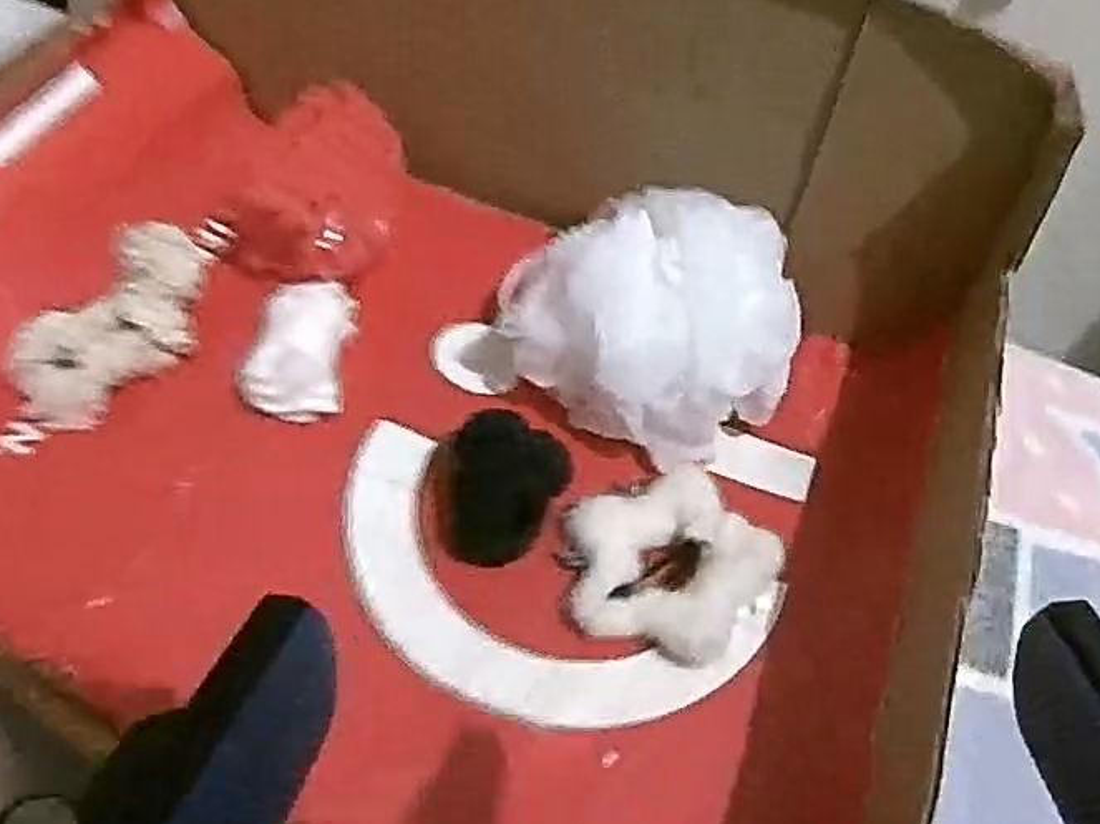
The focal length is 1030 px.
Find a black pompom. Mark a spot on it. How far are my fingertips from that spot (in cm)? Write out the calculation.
Where the fingertips would meet: pixel (676, 624), depth ≈ 12.9 cm
Black pompom: pixel (496, 489), depth ≈ 28.0 cm
Ahead = object depth - fingertip depth = 28.0 - 12.9 = 15.1 cm
Right of the fingertips ≈ -4.9 cm
Down from the fingertips ≈ 0.5 cm
Total distance = √(ahead² + right² + down²) = √(15.1² + (-4.9)² + 0.5²) = 15.9 cm
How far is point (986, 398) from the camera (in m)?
0.279
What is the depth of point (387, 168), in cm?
35.1
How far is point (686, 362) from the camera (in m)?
0.310
